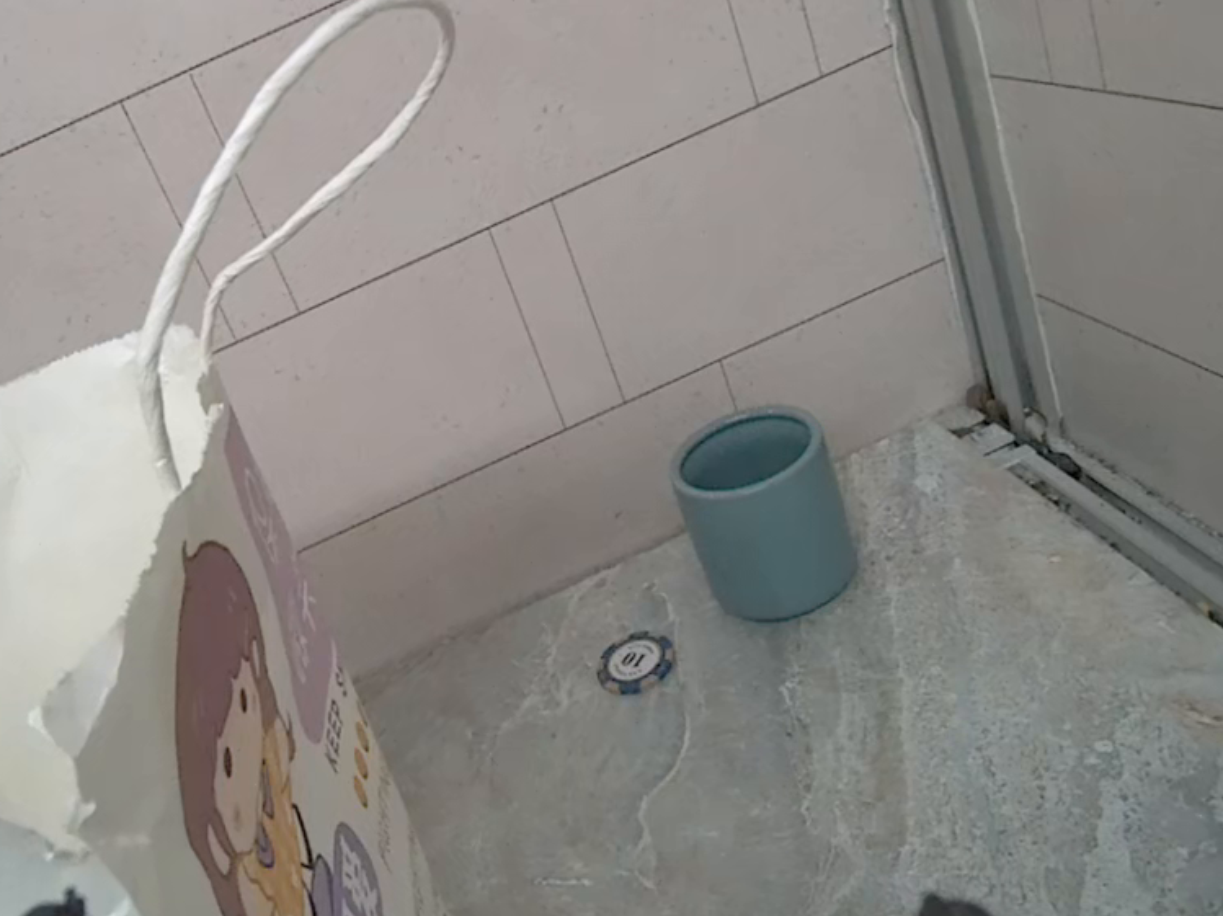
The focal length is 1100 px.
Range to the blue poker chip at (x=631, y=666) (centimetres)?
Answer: 54.7 cm
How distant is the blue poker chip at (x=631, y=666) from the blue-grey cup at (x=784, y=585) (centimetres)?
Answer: 8.6 cm
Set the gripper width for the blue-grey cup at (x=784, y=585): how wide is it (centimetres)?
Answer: 7.1 cm
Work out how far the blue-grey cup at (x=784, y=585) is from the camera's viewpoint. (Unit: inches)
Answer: 20.5 in
